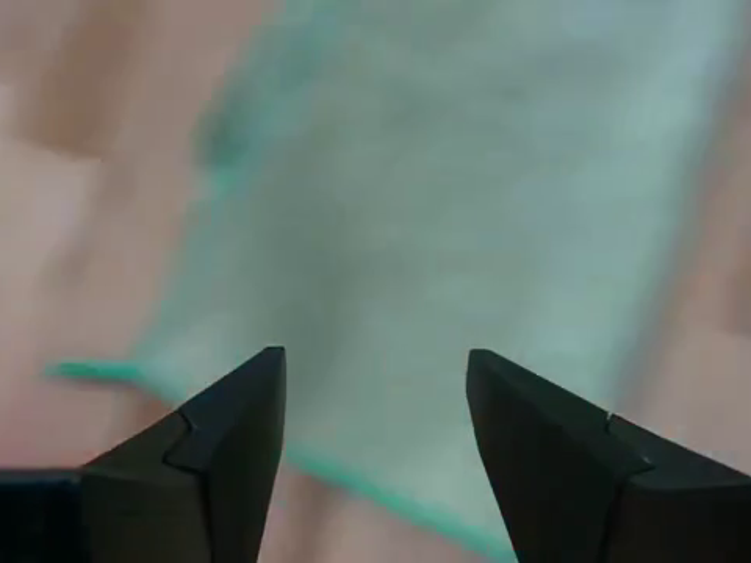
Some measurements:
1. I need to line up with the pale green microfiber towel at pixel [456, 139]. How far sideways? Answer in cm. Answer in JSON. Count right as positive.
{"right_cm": 4.2}
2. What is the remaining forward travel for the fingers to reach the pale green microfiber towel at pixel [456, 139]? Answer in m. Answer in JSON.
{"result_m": 0.143}
